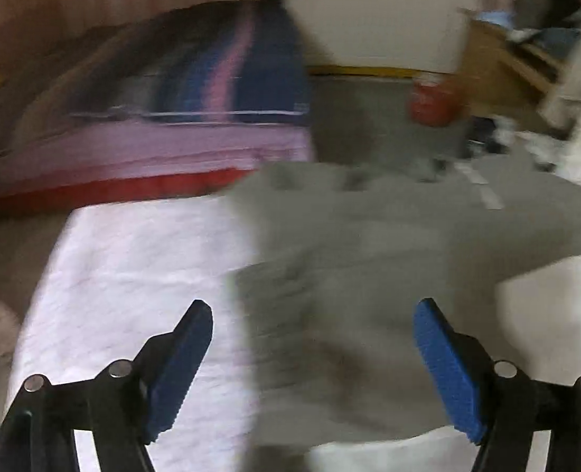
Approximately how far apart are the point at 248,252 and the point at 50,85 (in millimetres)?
1718

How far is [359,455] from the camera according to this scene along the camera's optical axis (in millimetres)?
182

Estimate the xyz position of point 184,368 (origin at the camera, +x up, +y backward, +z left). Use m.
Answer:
(-0.039, -0.086, 0.031)

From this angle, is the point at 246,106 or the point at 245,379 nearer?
the point at 245,379

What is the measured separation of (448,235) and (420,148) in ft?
5.09

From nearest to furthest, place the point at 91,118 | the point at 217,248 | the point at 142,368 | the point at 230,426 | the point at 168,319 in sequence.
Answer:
the point at 142,368
the point at 230,426
the point at 168,319
the point at 217,248
the point at 91,118

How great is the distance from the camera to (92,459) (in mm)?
171

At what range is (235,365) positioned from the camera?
0.23 metres

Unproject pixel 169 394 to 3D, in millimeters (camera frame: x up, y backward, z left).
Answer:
(-42, -75, 32)

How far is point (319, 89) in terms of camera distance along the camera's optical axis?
6.883 feet

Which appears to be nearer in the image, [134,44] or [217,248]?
[217,248]

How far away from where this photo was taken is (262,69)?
1075 millimetres

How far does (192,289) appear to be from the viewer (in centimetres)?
27.3

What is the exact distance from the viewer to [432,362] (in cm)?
8.8

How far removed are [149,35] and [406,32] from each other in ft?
5.96

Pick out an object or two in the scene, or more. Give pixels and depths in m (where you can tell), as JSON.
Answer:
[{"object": "grey garment", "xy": [353, 263]}, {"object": "wooden shelf", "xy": [506, 63], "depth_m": 1.193}, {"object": "red container", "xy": [432, 100], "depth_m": 1.667}, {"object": "pale pink bed sheet", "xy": [126, 284], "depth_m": 0.277}]

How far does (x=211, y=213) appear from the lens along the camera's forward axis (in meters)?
0.33

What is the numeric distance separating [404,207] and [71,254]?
1.171 feet
